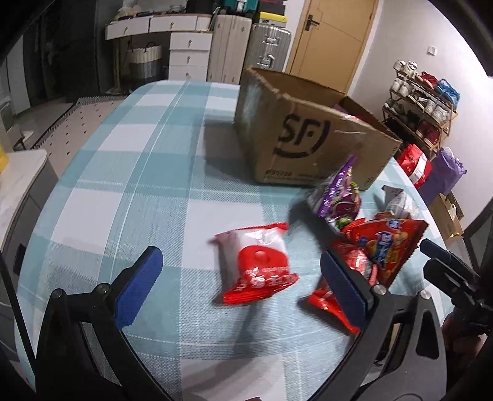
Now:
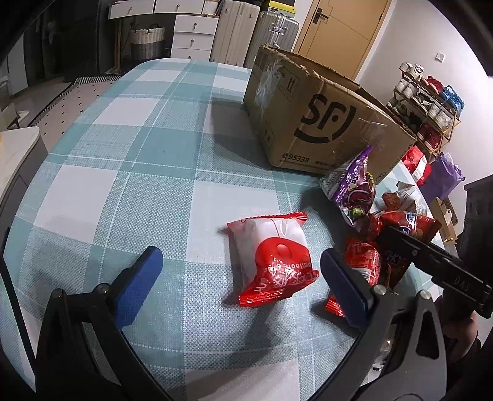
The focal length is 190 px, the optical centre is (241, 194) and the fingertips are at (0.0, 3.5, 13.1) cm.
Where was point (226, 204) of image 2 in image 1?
[216, 218]
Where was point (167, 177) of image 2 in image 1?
[165, 197]
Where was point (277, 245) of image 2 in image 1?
[256, 252]
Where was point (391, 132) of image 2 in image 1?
[371, 139]
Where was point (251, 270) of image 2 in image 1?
[235, 274]
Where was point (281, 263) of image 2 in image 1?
[258, 267]
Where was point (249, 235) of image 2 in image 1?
[233, 244]
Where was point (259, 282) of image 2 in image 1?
[239, 284]
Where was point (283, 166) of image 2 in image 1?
[268, 181]
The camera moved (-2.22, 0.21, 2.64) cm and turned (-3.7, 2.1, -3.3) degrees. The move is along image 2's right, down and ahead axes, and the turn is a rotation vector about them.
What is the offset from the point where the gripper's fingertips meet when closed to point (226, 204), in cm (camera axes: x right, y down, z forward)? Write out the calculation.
In image 1: (216, 218)
Lens distortion: small
With the camera's turn undone = (216, 218) rotated by (3.7, -2.1, 3.3) degrees = (208, 204)
Disparity in x = 208 - 226 = -18 px
Pixels from centre = 208 - 241 = -33 px
Depth = (focal length × move right - pixels from centre × move ahead) / disparity = (190 × (-2.22) - (-33) × 2.64) / (-18) = (-421.8 - (-87.12)) / (-18) = -334.68 / (-18) = 18.6 cm
Right of the camera = (x - centre x) × depth / focal length = (226 - 241) × 18.6 / 190 = -1.5 cm
Down from the camera = (y - centre y) × depth / focal length = (204 - 194) × 18.6 / 190 = 1.0 cm
From the fingertips = (right, down, depth) - fingertips = (-1.5, 1.0, 18.6) - (0.0, 3.5, 13.1) = (-1.5, -2.5, 5.5) cm
Between the fingers? no
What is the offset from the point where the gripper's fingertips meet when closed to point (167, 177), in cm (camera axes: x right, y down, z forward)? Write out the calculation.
In image 1: (165, 197)
Lens distortion: too large to triangulate
Depth by eye ≈ 18.3 cm
Right of the camera ≈ -7.6 cm
Down from the camera ≈ -1.7 cm
From the fingertips = (right, down, depth) - fingertips = (-7.6, -1.7, 18.3) - (0.0, 3.5, 13.1) = (-7.6, -5.2, 5.2) cm
Between the fingers? no
